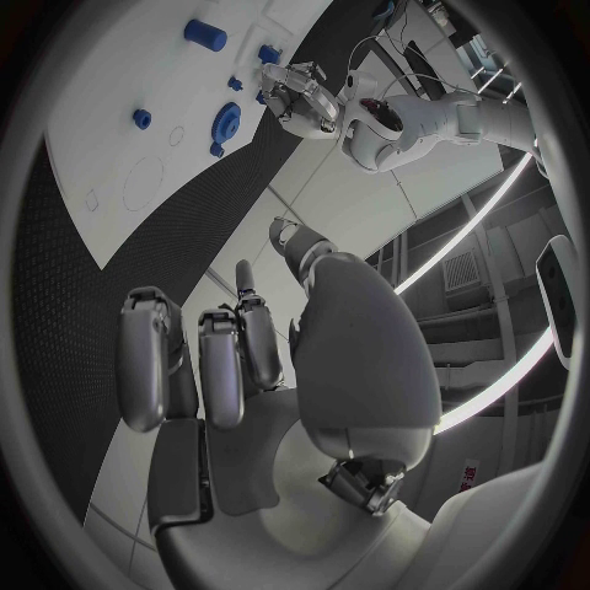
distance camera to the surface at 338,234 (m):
1.52
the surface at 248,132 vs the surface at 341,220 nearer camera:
surface at 248,132
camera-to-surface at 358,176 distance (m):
1.27
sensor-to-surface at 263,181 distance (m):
0.81
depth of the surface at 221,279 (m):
1.36
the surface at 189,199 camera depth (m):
0.28
